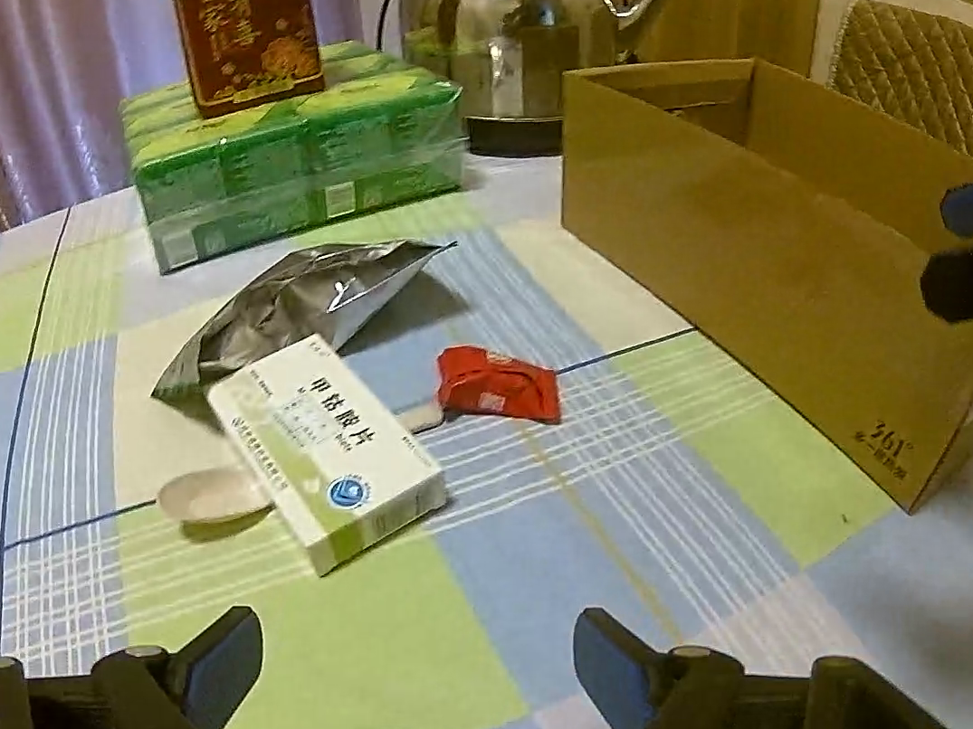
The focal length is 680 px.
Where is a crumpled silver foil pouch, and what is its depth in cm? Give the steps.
Location: (304, 305)
Opposite edges: (170, 404), (398, 240)
Span in pixels = √((398 − 170)² + (404 − 240)²) = 281 px
Real span ≈ 16.8 cm
Distance from the camera = focal length × real span ÷ span in pixels = 680 × 16.8 ÷ 281 = 40.7 cm
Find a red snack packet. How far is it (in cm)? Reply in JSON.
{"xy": [497, 385], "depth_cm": 35.6}
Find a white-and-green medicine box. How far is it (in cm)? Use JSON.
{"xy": [329, 459], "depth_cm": 30.9}
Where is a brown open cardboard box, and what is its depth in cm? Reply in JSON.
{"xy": [777, 277], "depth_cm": 32.3}
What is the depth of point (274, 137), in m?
0.453
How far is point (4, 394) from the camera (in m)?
0.403
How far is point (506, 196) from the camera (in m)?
0.544
